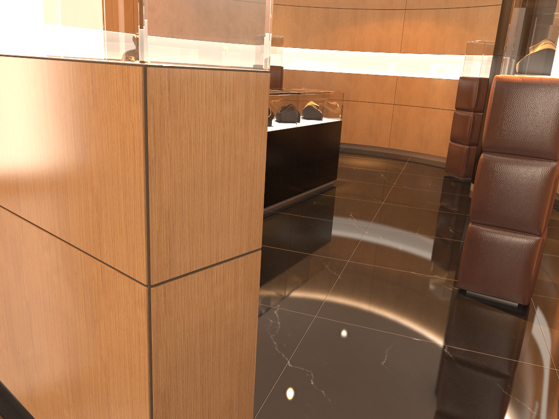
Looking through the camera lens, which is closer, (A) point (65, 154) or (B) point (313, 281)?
(A) point (65, 154)

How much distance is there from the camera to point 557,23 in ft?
9.28

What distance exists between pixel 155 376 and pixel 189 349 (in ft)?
0.38

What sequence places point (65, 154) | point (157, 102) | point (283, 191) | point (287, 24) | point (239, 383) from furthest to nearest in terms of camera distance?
point (287, 24)
point (283, 191)
point (239, 383)
point (65, 154)
point (157, 102)

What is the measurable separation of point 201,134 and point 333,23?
8701 mm

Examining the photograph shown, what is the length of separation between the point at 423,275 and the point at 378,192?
260 centimetres

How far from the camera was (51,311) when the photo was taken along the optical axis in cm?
158

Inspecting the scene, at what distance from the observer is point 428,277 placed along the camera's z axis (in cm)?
367

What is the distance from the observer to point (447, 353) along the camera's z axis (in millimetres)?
2674

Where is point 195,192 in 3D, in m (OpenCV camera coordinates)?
(-0.21, -0.04, 1.21)

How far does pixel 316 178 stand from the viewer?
601 cm

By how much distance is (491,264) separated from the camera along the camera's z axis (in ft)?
10.7

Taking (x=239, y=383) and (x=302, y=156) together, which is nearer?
(x=239, y=383)

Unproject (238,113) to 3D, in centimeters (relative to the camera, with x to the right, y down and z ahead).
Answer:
(-11, -25, 126)

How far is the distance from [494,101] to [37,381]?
290cm

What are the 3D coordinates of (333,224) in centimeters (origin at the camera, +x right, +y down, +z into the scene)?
(53, 15, 482)

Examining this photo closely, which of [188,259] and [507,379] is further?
[507,379]

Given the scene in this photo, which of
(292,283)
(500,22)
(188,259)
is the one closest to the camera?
(188,259)

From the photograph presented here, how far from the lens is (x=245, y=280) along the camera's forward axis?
1438 mm

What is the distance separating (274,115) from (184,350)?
3814mm

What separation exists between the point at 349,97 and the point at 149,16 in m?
8.76

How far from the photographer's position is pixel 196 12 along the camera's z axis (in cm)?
110

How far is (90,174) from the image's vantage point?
125 centimetres
